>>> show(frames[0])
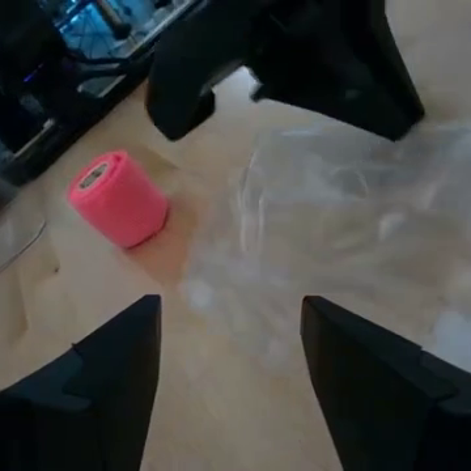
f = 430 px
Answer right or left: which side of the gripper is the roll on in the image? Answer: Left.
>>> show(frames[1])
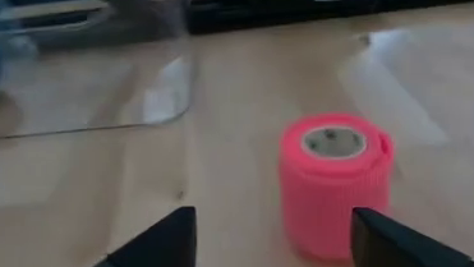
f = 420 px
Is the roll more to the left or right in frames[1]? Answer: Right.
